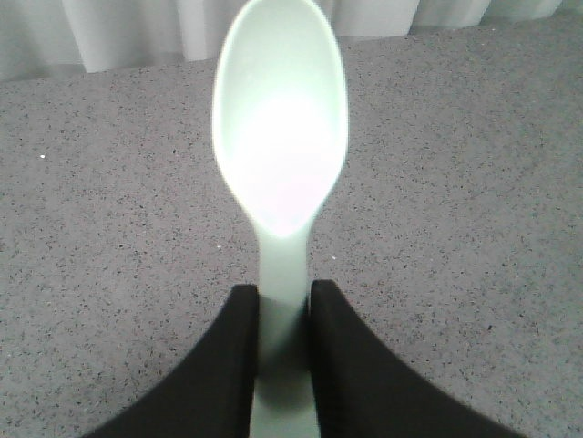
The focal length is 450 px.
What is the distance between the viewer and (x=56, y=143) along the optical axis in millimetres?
492

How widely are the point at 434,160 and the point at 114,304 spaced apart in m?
0.368

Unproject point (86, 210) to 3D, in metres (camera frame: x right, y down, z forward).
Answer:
(-0.193, 0.010, 0.451)

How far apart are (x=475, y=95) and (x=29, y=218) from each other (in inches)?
20.88

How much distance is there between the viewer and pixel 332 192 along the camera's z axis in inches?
19.01

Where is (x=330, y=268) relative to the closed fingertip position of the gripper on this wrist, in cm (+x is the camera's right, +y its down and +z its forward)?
(4.8, 3.6, 31.7)

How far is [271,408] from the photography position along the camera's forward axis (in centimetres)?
11.2

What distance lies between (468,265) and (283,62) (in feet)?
1.221

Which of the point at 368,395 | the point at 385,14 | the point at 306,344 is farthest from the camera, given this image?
the point at 385,14

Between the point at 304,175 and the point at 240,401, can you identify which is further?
the point at 304,175

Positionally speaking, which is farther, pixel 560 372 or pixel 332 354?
pixel 560 372

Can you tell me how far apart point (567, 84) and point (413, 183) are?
0.285 metres

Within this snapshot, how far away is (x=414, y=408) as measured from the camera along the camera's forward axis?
66mm

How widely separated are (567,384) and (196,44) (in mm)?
528

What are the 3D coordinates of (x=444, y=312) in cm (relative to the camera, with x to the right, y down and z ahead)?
(15.3, 10.4, 42.2)

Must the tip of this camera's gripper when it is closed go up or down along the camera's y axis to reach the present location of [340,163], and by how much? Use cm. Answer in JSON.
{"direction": "up", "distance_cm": 4.2}

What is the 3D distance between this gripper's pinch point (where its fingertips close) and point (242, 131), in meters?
0.058

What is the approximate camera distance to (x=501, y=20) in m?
0.669

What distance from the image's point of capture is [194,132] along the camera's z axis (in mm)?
513

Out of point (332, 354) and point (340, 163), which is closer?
point (332, 354)

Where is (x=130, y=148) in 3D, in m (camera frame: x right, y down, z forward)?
(-0.163, -0.057, 0.496)

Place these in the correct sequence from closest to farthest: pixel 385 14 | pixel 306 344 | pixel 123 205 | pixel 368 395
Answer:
pixel 368 395 < pixel 306 344 < pixel 123 205 < pixel 385 14

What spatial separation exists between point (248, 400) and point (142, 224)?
1.249ft

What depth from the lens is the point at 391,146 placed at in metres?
0.523

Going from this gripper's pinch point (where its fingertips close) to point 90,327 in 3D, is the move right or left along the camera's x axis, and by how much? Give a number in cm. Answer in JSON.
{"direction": "left", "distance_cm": 16.4}

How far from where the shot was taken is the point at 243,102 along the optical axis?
0.145 meters

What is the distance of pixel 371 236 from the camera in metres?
0.459
